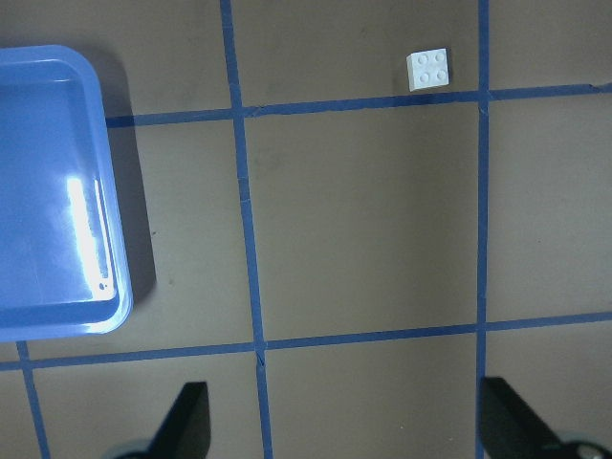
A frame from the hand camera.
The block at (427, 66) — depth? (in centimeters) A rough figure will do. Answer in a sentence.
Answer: The block at (427, 66) lies at roughly 40 centimeters from the camera.
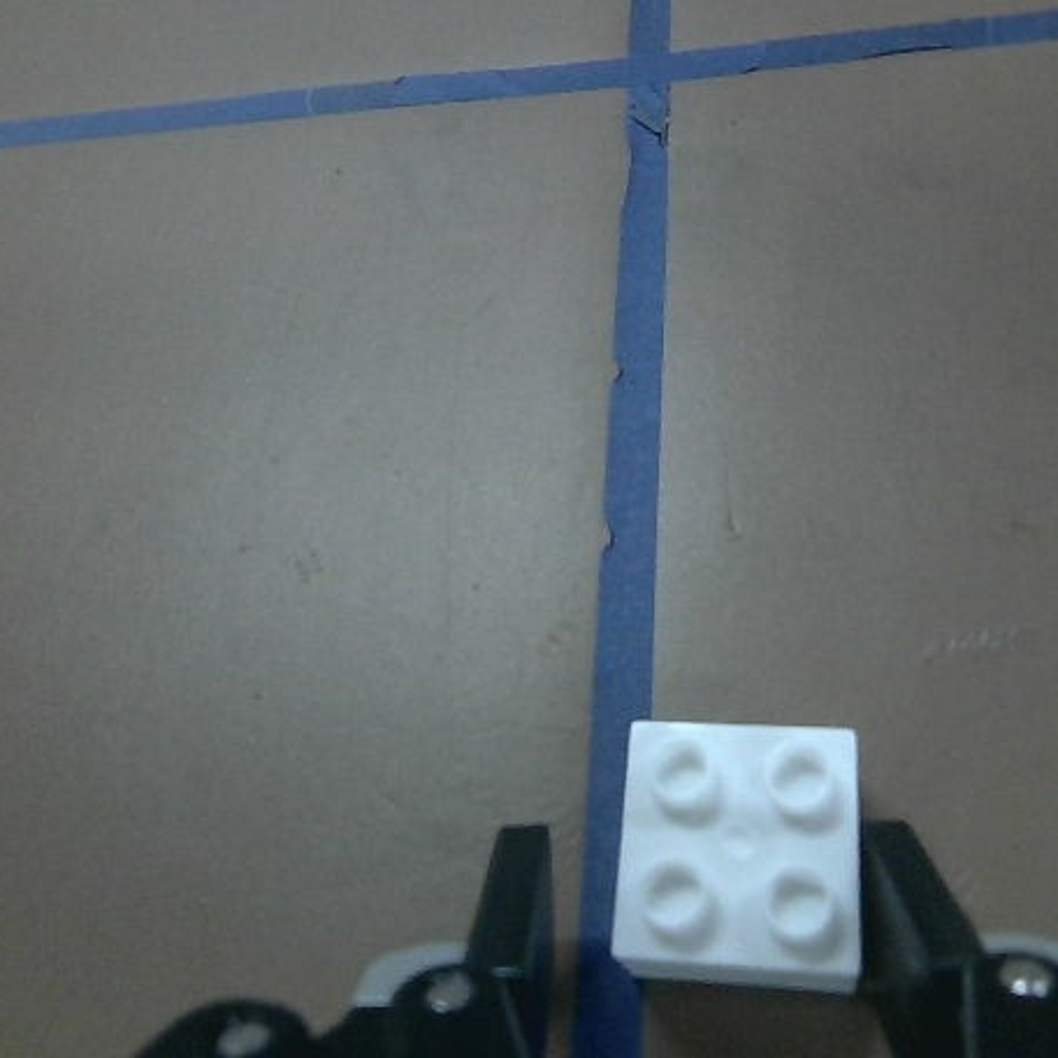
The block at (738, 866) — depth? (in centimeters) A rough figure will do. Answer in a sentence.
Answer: The block at (738, 866) lies at roughly 14 centimeters from the camera.
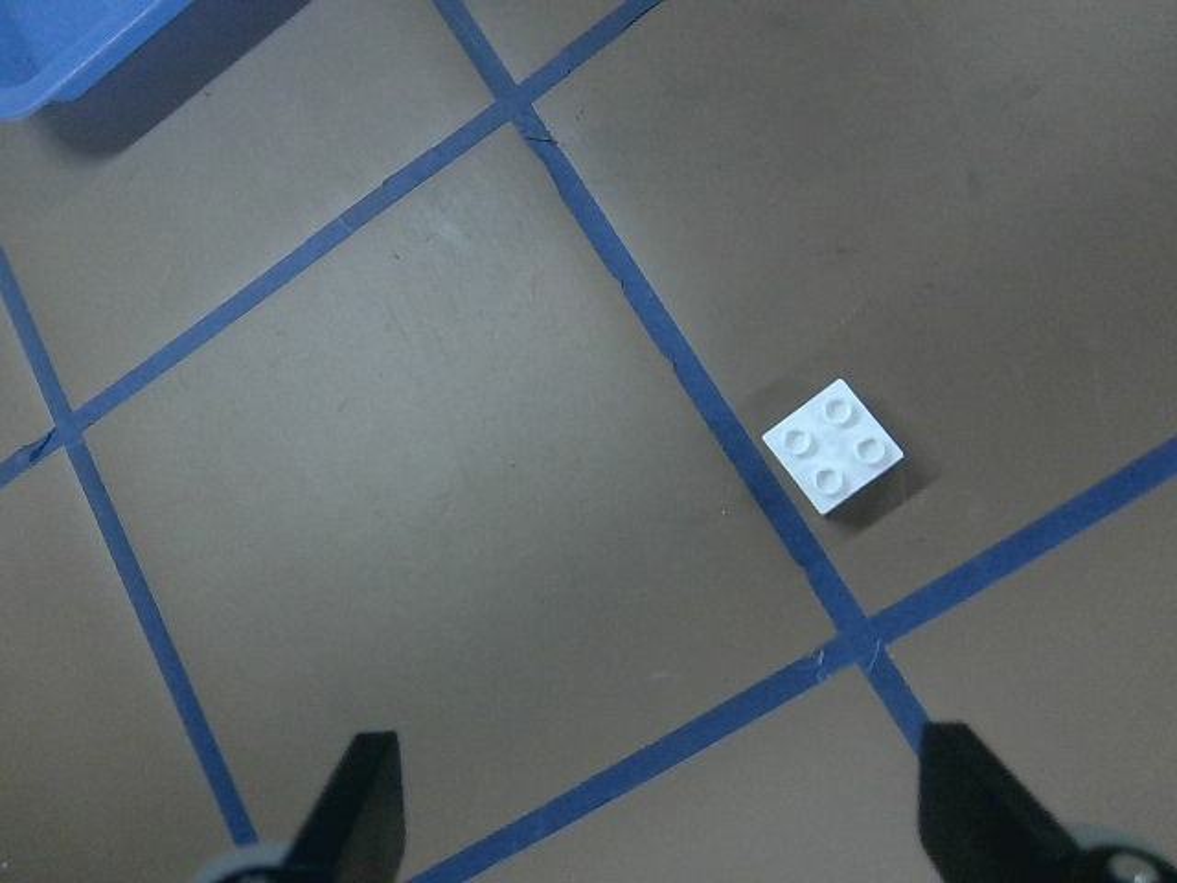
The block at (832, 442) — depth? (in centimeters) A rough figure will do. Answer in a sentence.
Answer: The block at (832, 442) lies at roughly 27 centimeters from the camera.
